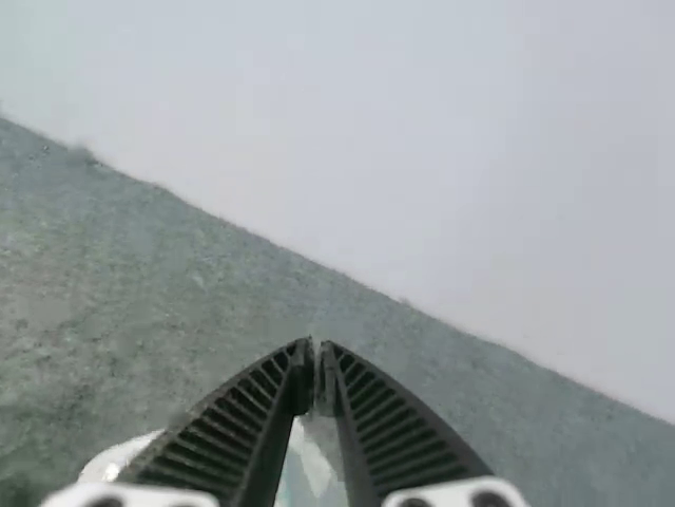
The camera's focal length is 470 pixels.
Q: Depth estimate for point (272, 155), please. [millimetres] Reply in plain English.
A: From the viewpoint of this photo, point (272, 155) is 484 mm away.
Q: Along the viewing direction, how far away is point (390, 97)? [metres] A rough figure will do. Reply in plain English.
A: Looking through the camera, point (390, 97) is about 0.43 m away.
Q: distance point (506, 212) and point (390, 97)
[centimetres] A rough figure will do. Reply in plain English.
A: Measured point to point, point (506, 212) and point (390, 97) are 15 cm apart.
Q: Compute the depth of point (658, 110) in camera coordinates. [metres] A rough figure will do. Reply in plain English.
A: Point (658, 110) is at a depth of 0.37 m.
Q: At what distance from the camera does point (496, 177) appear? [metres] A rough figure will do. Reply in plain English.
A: From the lens, point (496, 177) is about 0.43 m away.
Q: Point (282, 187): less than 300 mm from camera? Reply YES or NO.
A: NO.
